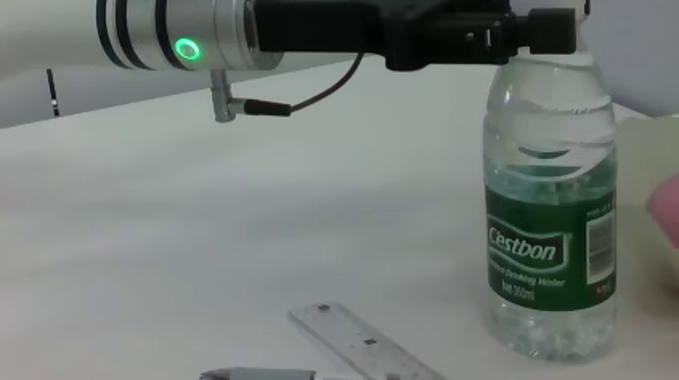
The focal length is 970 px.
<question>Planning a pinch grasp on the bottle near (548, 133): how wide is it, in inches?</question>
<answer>Approximately 2.2 in</answer>
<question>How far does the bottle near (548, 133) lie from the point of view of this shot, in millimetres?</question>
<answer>Approximately 427 mm</answer>
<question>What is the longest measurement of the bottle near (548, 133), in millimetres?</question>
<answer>Approximately 144 mm</answer>
